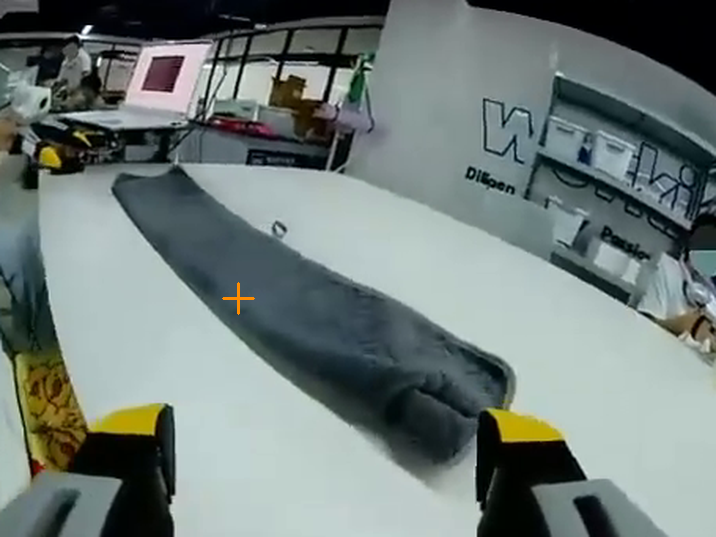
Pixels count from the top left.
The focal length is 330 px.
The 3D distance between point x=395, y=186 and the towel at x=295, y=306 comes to 2.80 metres.
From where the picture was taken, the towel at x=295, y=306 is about 0.34 metres away.
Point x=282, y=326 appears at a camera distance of 0.30 metres.
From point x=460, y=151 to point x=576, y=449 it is 2.75 metres.
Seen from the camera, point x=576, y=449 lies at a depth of 0.24 metres.
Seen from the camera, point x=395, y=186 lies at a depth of 3.00 metres.
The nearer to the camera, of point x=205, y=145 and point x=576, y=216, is point x=576, y=216.
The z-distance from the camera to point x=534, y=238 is 1.52 metres.
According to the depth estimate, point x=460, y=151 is 2.64 metres from the camera.
